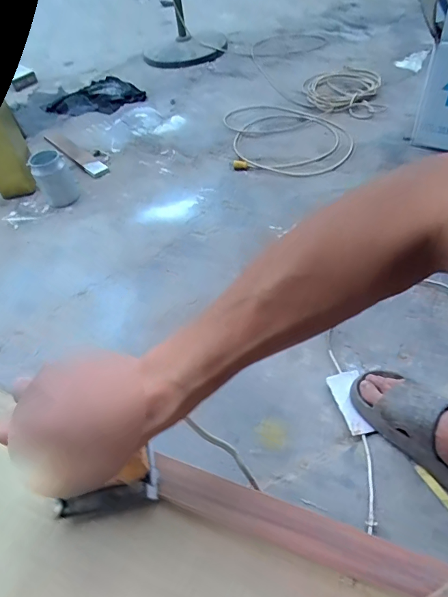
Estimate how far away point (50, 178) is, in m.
1.10
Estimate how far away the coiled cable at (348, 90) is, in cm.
150.0
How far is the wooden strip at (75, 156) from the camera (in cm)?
135.7
